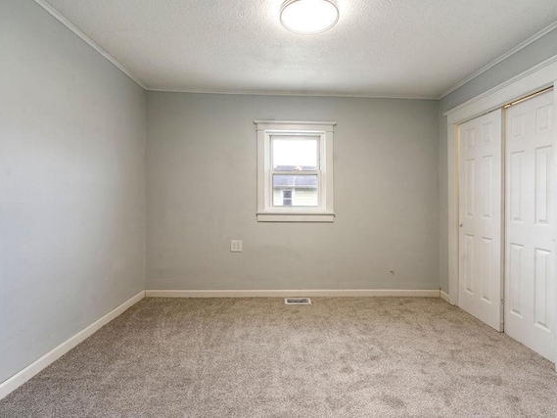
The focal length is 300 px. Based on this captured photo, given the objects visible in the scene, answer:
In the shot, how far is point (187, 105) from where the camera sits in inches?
141

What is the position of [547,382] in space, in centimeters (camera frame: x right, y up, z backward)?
(173, -111, -184)

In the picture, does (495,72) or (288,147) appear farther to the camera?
(288,147)

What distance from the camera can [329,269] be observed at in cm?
362

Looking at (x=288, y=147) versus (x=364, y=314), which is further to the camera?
(x=288, y=147)

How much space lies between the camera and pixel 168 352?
7.55ft

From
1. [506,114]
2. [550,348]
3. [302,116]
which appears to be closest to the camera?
[550,348]

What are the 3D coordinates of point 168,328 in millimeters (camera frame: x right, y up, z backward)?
(-985, -1080, -2743)

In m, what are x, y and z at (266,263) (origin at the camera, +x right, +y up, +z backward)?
(-0.14, -0.67, -3.63)

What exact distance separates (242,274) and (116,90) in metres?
2.34

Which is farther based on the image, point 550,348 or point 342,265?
point 342,265

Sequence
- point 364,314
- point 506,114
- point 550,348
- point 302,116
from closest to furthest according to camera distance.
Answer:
point 550,348 < point 506,114 < point 364,314 < point 302,116

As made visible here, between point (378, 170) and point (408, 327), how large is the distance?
5.91ft

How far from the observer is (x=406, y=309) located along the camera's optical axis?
3141mm

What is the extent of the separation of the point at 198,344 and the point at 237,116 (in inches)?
98.0

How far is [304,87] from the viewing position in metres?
3.40

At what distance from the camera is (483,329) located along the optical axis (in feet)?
8.63

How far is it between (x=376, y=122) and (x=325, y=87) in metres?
0.77

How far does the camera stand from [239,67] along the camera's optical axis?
9.51 ft

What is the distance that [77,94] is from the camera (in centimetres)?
240

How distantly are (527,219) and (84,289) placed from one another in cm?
362

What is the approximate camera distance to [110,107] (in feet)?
9.35

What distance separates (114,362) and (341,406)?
160 centimetres
